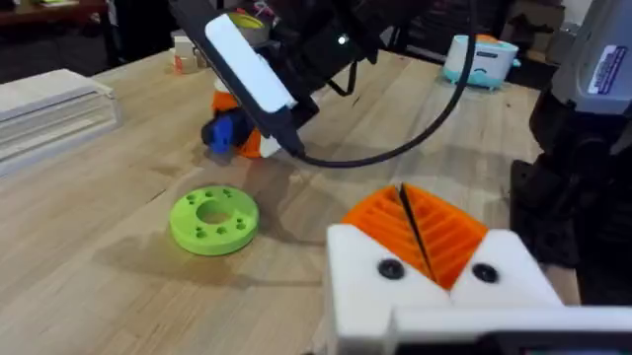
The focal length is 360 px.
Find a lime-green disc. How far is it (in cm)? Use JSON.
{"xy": [213, 220], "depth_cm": 38.3}
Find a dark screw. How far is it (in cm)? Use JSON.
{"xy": [389, 266], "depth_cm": 11.6}
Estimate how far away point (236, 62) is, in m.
0.261
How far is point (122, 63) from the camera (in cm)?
248.6
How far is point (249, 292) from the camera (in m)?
0.323
